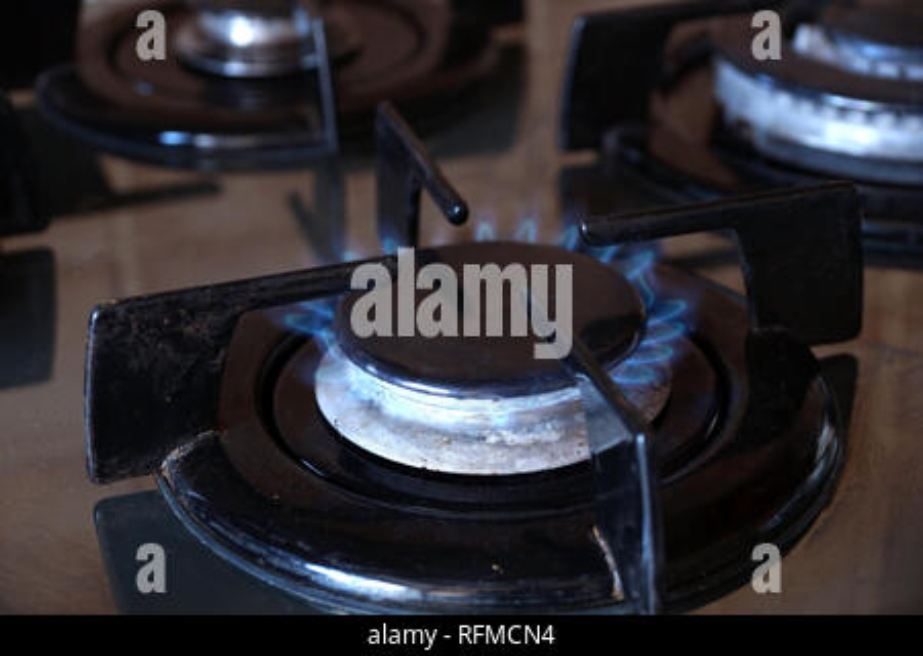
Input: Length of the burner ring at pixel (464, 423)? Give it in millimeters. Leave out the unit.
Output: 80
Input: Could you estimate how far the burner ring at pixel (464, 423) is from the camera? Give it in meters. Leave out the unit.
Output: 0.483
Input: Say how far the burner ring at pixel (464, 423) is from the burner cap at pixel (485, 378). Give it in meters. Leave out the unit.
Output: 0.013
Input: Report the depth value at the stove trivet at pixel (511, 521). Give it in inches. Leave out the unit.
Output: 18.3
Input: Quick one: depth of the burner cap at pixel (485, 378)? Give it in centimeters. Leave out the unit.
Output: 47.7
